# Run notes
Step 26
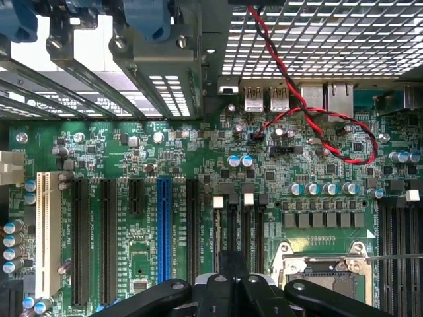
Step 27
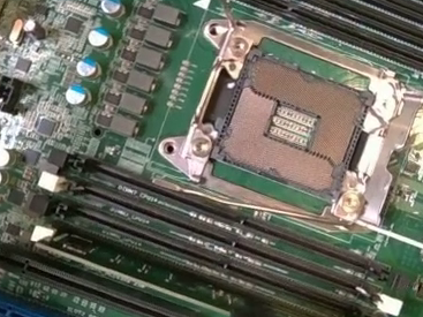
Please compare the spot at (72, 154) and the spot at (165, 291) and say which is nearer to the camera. the spot at (165, 291)
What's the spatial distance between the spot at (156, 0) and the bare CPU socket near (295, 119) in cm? approx. 8.1 cm
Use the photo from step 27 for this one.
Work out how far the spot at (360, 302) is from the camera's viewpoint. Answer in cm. approx. 19.7 cm
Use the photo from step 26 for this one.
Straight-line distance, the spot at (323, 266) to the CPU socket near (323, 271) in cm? approx. 0.3 cm
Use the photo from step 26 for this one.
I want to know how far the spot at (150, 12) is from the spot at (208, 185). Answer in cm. approx. 13.6 cm
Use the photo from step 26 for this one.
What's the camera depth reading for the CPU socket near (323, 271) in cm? approx. 19.3 cm
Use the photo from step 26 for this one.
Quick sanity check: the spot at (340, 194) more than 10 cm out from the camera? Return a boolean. true
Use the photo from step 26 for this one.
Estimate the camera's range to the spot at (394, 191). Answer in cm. approx. 19.1 cm
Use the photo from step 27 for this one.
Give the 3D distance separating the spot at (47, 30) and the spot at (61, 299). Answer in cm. approx. 11.9 cm
